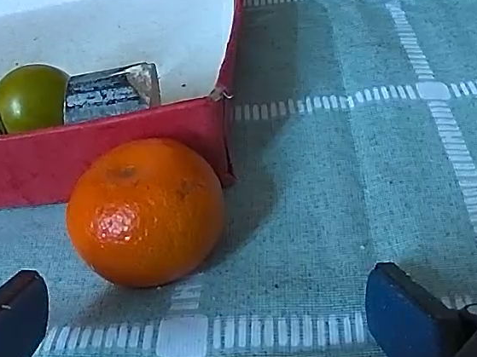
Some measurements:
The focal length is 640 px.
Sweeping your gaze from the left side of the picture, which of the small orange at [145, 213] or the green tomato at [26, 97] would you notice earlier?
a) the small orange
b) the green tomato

b

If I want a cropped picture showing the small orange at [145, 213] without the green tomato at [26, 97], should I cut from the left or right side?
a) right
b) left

b

